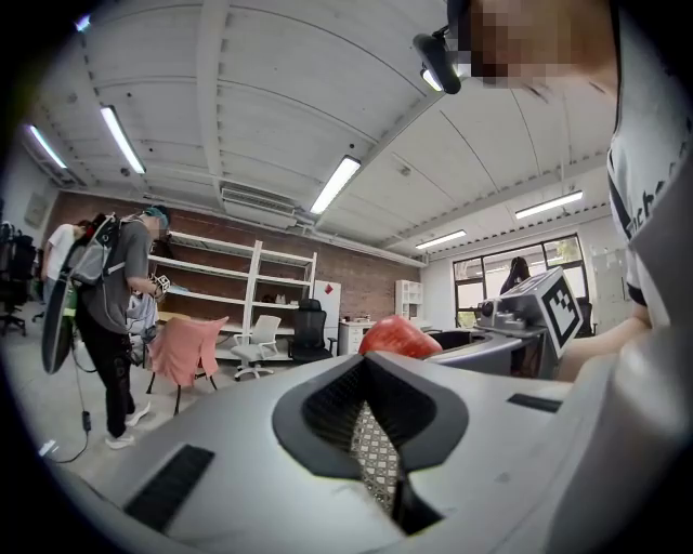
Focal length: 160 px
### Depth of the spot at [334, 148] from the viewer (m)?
1.593 m.

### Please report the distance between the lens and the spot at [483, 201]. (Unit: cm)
207.0 cm.

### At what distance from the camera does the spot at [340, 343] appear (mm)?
2979 mm.

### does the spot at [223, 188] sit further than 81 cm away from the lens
Yes.

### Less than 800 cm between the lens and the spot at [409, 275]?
Yes.

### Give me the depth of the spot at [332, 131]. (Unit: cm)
136.9 cm.

